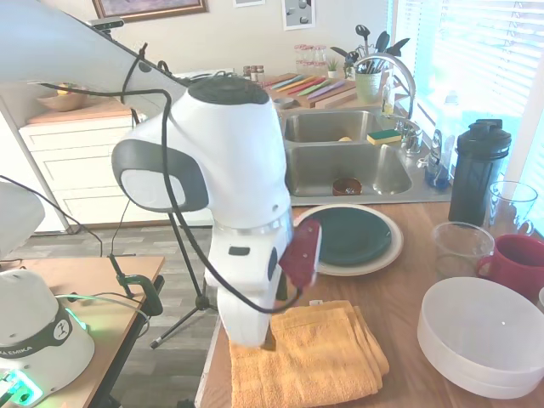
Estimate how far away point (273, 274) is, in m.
0.409
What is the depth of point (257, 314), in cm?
33.4
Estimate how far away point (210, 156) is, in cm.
29.9
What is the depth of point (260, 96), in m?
0.293
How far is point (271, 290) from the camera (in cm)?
40.3
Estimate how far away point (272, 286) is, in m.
0.406
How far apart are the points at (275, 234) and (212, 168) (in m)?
0.094
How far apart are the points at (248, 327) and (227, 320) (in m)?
0.023
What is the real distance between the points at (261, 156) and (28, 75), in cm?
26.8
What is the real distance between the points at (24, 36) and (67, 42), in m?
0.041
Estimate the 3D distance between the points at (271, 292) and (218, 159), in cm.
18.7
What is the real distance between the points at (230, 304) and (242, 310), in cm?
1.3
